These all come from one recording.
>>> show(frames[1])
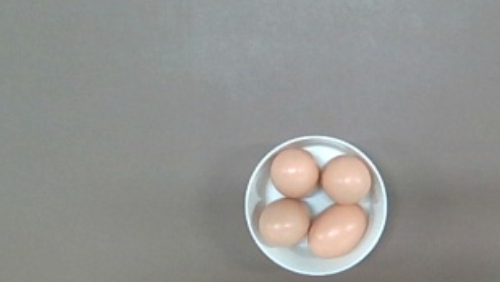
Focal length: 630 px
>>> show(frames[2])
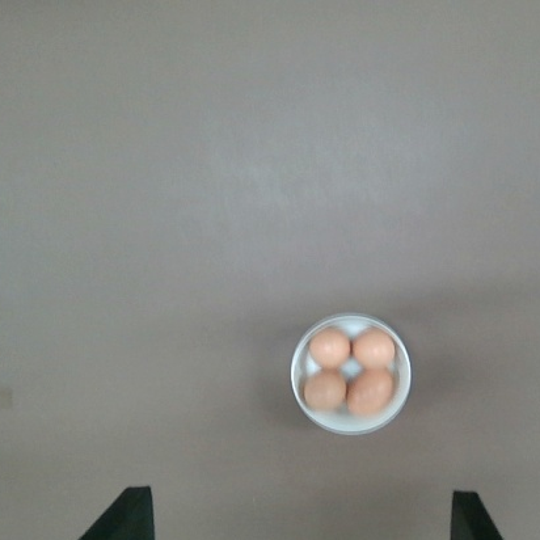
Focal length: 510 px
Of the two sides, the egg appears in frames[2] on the right.
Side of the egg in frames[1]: right.
